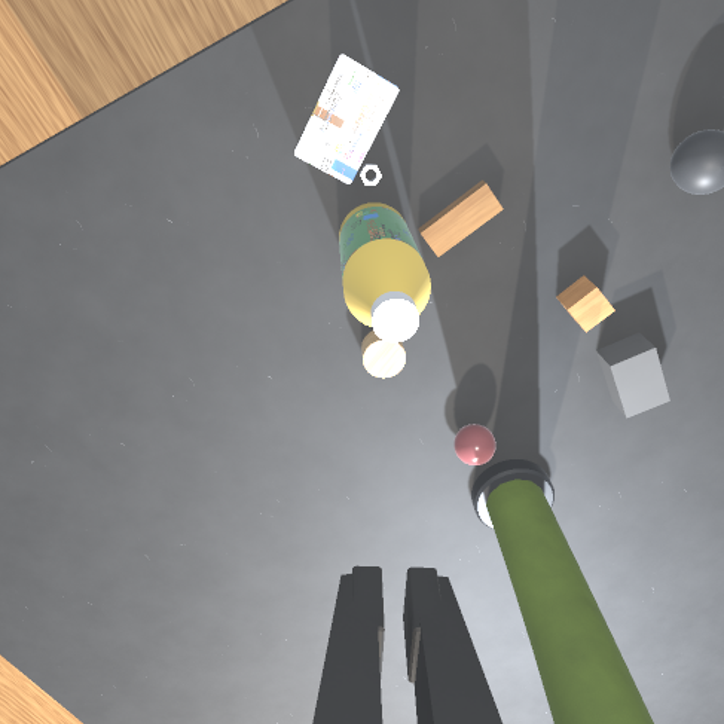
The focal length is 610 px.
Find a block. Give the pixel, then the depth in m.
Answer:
(460,219), 0.529 m

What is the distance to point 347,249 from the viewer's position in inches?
18.23

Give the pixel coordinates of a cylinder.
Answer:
(382, 356)

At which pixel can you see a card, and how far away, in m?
[345, 119], 0.499 m

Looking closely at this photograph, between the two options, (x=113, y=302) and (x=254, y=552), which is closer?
(x=113, y=302)

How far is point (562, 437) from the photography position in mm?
662

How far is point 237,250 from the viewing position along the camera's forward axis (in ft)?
1.79

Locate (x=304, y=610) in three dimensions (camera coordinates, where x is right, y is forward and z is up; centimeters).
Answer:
(-7.3, 76.3, -31.4)

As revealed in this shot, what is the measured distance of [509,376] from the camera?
622 millimetres

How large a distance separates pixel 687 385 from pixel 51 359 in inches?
25.33

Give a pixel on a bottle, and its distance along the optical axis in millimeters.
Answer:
(382, 271), 405 millimeters

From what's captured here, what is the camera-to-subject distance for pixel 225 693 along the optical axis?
83.1 cm

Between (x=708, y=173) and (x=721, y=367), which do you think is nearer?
(x=708, y=173)

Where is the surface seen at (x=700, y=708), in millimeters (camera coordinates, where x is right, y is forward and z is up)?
(506, 908, -517)

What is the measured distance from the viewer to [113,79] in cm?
122.3

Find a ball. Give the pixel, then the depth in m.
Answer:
(705, 162), 0.487 m

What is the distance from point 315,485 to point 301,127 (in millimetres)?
372

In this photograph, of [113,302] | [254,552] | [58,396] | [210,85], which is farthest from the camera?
[254,552]

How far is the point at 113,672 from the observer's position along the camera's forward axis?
79.8 cm

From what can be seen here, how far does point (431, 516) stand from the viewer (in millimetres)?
704

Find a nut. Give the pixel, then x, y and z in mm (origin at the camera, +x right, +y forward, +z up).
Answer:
[370, 167], at (7, 511, 163)

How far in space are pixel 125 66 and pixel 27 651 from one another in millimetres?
1058

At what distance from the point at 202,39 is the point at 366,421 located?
94.9 cm
